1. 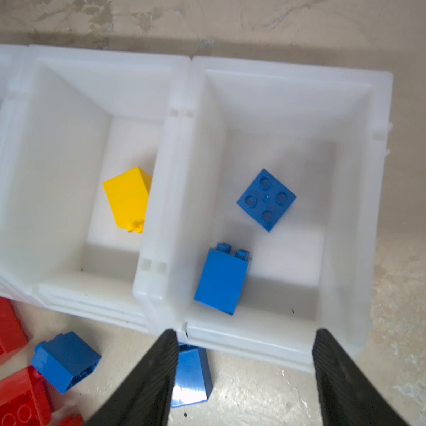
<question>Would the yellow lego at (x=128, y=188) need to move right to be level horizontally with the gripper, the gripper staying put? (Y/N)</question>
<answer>Y.</answer>
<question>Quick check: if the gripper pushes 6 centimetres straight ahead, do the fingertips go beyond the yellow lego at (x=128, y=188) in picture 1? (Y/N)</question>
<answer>N.</answer>
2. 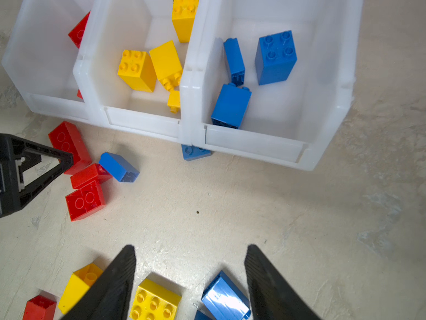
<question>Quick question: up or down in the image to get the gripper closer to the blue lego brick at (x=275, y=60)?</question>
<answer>Up.</answer>
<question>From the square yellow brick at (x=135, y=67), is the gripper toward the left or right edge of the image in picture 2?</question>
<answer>Right.</answer>
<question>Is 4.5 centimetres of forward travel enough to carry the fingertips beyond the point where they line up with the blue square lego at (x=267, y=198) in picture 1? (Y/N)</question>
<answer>N.</answer>
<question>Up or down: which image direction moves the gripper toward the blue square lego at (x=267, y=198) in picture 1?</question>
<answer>Up.</answer>
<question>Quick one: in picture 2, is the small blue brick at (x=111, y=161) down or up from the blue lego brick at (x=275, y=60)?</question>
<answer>Down.</answer>
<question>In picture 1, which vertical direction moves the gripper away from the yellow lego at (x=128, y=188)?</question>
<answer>Down.</answer>
